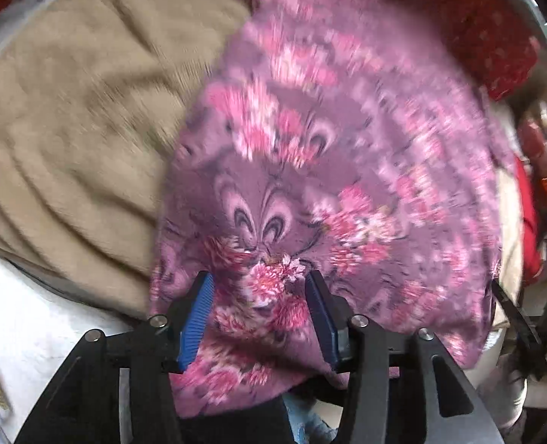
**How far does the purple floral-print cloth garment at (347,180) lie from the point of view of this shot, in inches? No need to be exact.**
6 in.

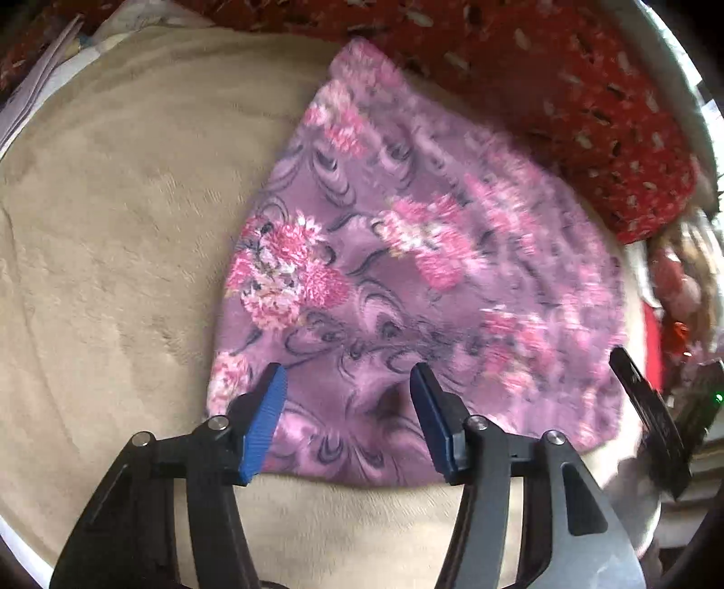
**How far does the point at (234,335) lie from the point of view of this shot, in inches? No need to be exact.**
4 in.

